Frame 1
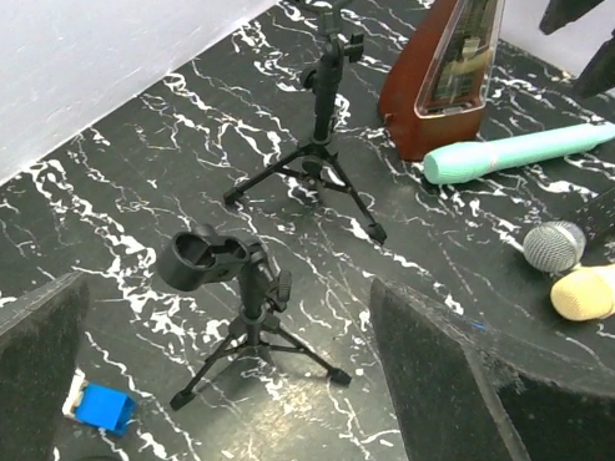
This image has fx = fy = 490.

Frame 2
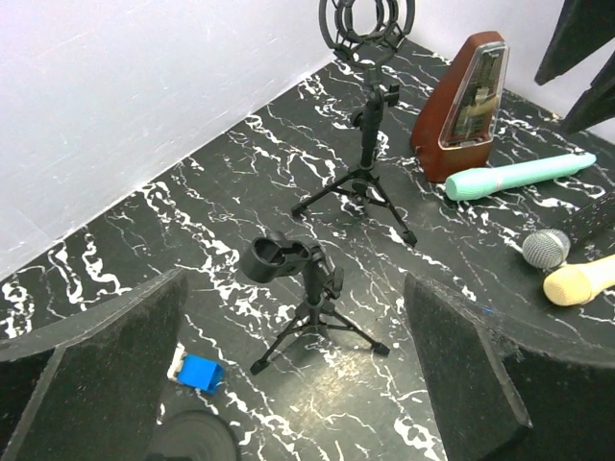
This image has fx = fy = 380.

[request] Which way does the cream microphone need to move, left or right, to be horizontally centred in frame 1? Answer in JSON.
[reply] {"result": "left"}
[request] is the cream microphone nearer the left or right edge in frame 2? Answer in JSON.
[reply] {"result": "right"}
